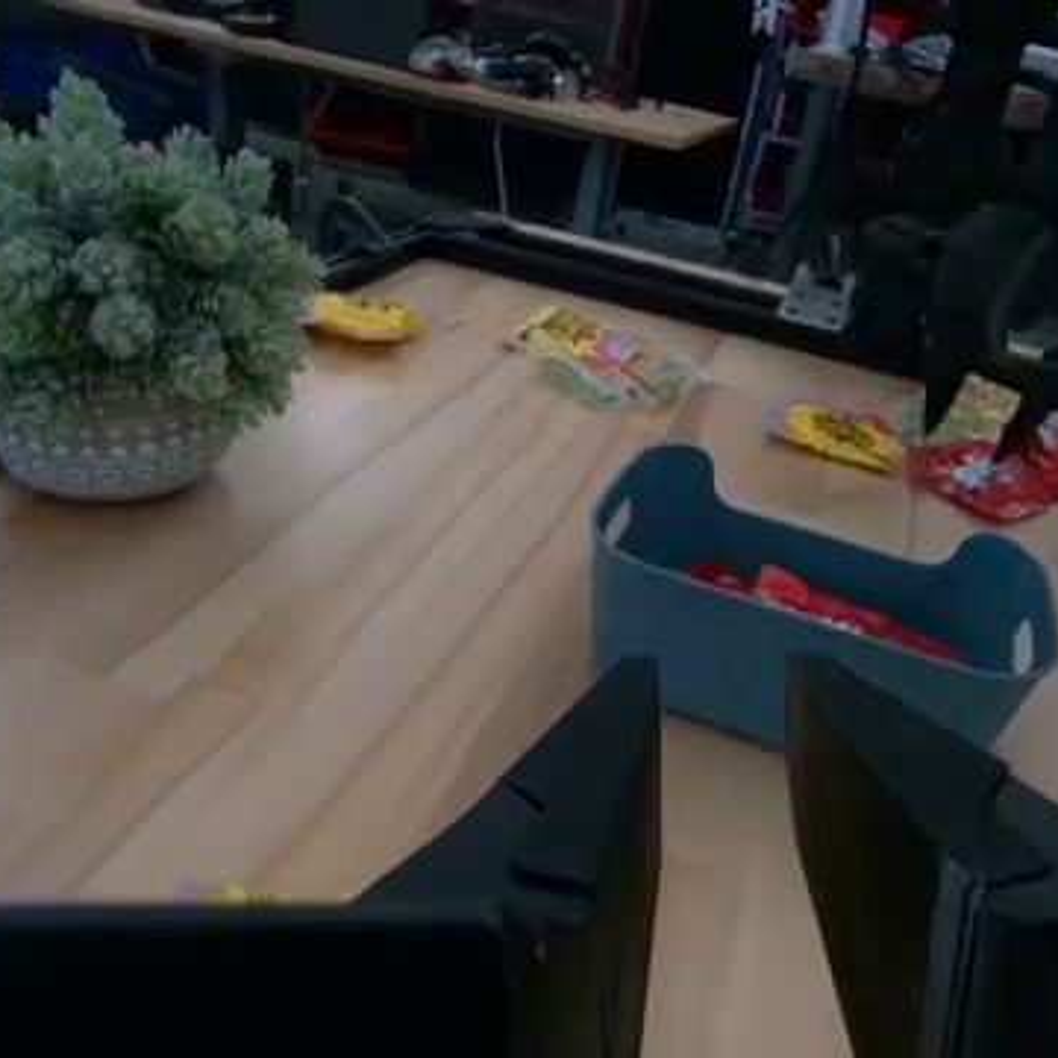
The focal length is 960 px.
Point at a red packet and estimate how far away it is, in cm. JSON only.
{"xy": [1003, 489], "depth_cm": 54.2}
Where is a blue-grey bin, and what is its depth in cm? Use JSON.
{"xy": [968, 601], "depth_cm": 37.6}
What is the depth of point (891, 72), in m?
2.44
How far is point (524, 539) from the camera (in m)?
0.41
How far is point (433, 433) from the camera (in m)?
0.48
